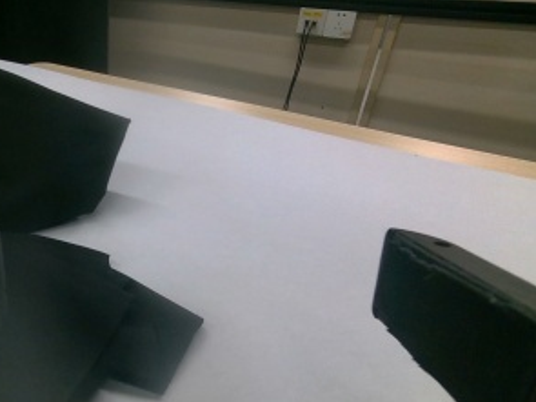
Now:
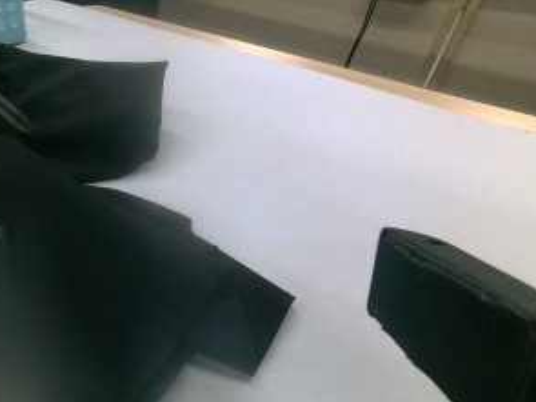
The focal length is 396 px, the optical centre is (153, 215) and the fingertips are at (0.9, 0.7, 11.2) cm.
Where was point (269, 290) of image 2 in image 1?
[179, 314]
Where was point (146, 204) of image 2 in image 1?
[63, 245]
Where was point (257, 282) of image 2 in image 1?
[167, 308]
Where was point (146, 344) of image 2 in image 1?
[60, 373]
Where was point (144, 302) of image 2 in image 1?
[59, 335]
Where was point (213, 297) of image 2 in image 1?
[126, 325]
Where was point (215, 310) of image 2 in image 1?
[128, 336]
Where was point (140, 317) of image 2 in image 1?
[55, 349]
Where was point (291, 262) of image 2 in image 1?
[204, 287]
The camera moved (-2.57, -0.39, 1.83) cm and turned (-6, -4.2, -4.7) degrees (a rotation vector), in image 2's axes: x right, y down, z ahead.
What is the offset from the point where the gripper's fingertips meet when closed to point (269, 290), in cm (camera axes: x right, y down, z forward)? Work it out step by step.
In image 1: (179, 314)
Lens distortion: small
With the camera's turn undone = (179, 314) rotated by (6, 4.2, 4.7) degrees = (201, 274)
Parallax in x = 201 - 269 = -68 px
Pixels from centre = 201 - 153 = 48 px
Depth = (focal length × move right - pixels from centre × move ahead) / parallax = (396 × (-2.57) - 48 × 1.83) / (-68) = (-1017.72 - 87.84) / (-68) = -1105.56 / (-68) = 16.3 cm
Right of the camera = (x - centre x) × depth / focal length = (269 - 153) × 16.3 / 396 = 4.8 cm
Down from the camera = (y - centre y) × depth / focal length = (290 - 215) × 16.3 / 396 = 3.1 cm
Offset = (right, down, depth) - fingertips = (4.8, 3.1, 16.3) - (0.9, 0.7, 11.2) = (3.9, 2.4, 5.1) cm
Would the fingertips close on that exact spot? no
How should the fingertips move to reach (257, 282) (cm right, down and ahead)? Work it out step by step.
In image 1: (167, 308)
Lens distortion: small
With the camera's turn undone = (167, 308) rotated by (6, 4.2, 4.7) degrees = (190, 267)
Parallax in x = 190 - 257 = -67 px
Pixels from centre = 190 - 153 = 37 px
Depth = (focal length × move right - pixels from centre × move ahead) / parallax = (396 × (-2.57) - 37 × 1.83) / (-67) = (-1017.72 - 67.71) / (-67) = -1085.43 / (-67) = 16.2 cm
Right of the camera = (x - centre x) × depth / focal length = (257 - 153) × 16.2 / 396 = 4.3 cm
Down from the camera = (y - centre y) × depth / focal length = (282 - 215) × 16.2 / 396 = 2.7 cm
Offset = (right, down, depth) - fingertips = (4.3, 2.7, 16.2) - (0.9, 0.7, 11.2) = (3.4, 2.0, 5.0) cm
Would the fingertips close on that exact spot? no
